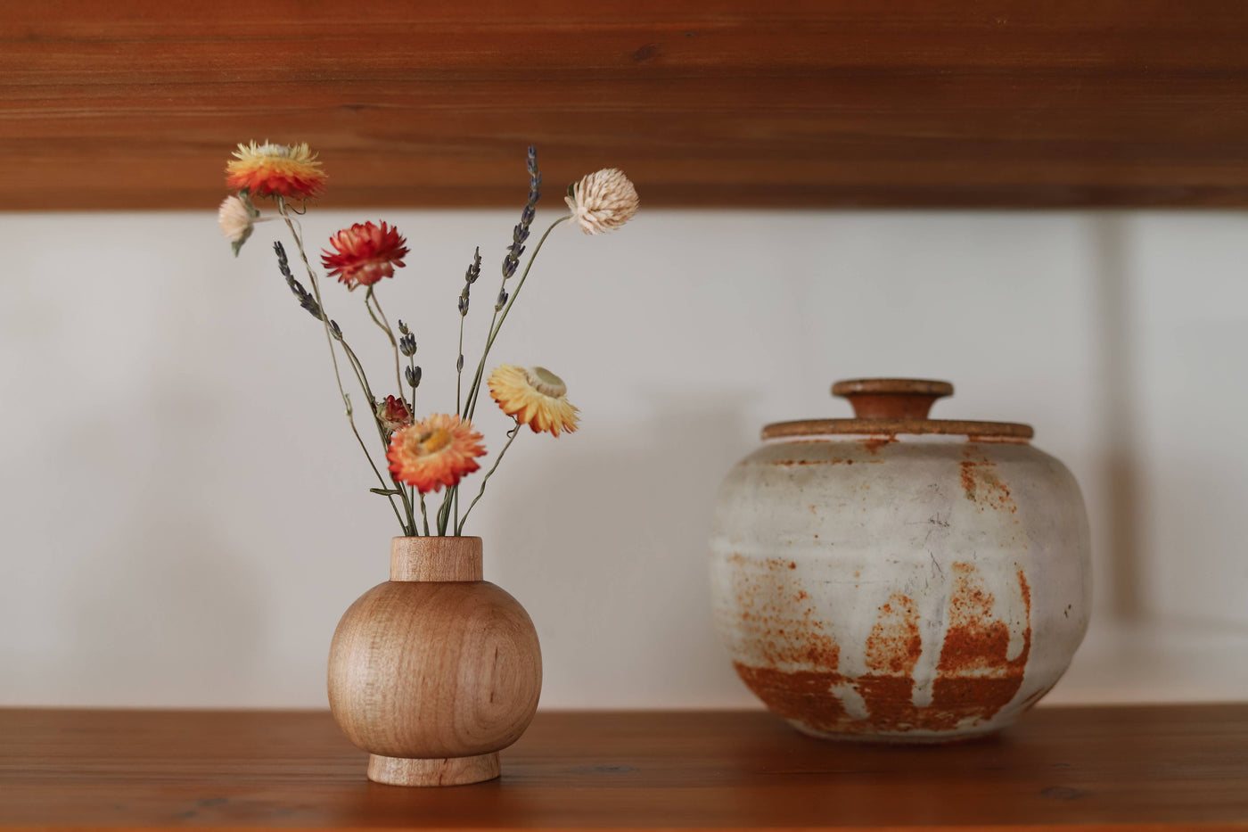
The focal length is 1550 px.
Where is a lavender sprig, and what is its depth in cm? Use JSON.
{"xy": [524, 218], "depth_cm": 69.1}
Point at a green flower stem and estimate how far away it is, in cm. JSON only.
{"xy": [330, 343], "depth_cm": 73.1}
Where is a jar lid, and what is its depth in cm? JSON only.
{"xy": [895, 411], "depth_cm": 74.2}
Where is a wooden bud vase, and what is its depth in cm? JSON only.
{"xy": [434, 667], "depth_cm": 63.9}
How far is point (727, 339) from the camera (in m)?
0.874
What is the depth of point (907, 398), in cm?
74.2
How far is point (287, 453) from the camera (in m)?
0.868
